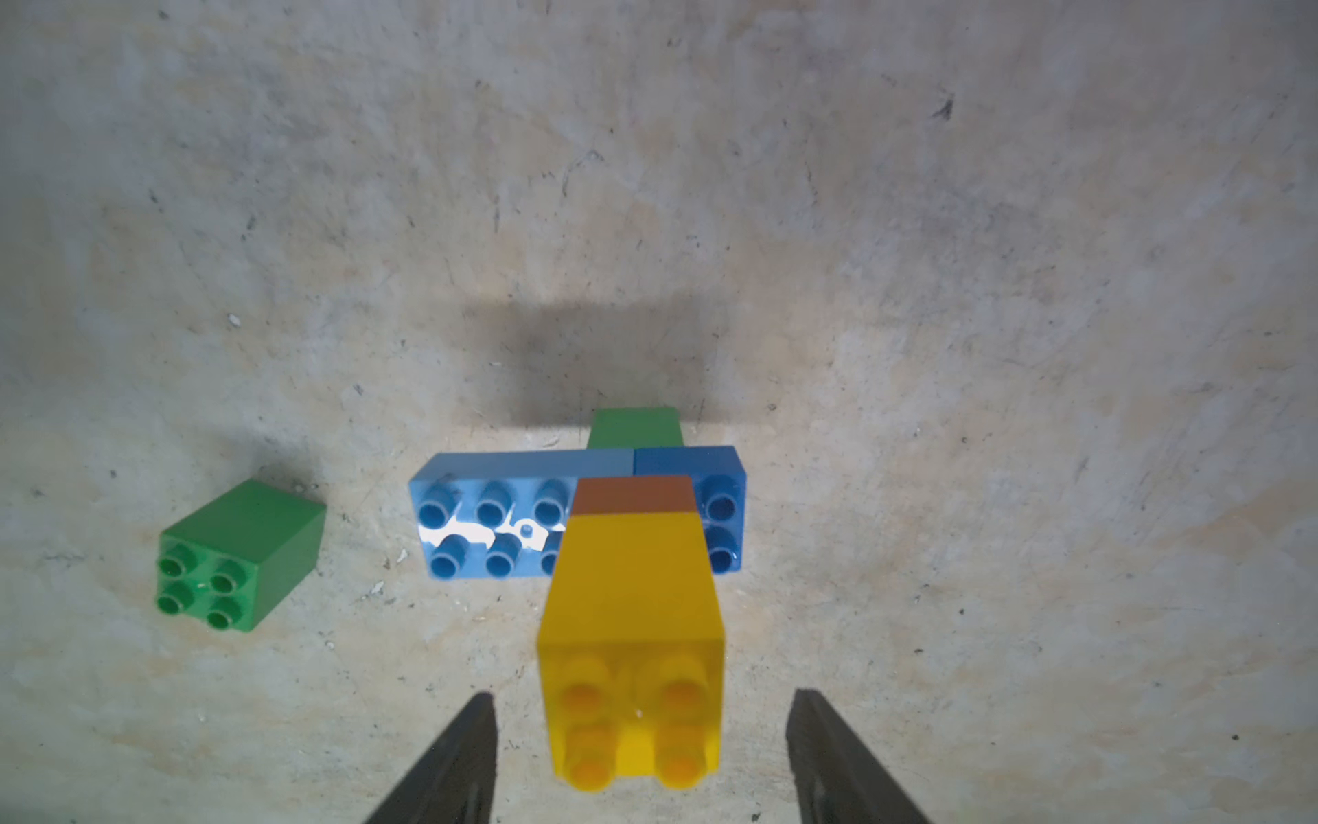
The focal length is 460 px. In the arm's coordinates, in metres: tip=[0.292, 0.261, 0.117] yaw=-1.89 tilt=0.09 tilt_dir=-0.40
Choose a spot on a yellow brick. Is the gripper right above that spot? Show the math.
Yellow brick: pixel (629, 647)
Where the gripper would land: (654, 701)
Gap right in the picture ~ -0.004 m
Gap up in the picture ~ 0.022 m
Picture right, in the arm's axes = (cos(yaw), sin(yaw)) = (cos(-1.89), sin(-1.89)) = (-0.314, -0.949)
Picture up, in the arm's axes = (-sin(yaw), cos(yaw)) = (0.949, -0.314)
Move = gap right * picture right + gap up * picture up = -0.004 * (-0.314, -0.949) + 0.022 * (0.949, -0.314) = (0.022, -0.003) m
Goal = tip + move = (0.292, 0.261) + (0.022, -0.003) = (0.314, 0.258) m
Length of the move = sqrt(0.022**2 + (-0.003)**2) = 0.022 m
Lined up (within 0.02 m)? 0.022 >= 0.02, so no
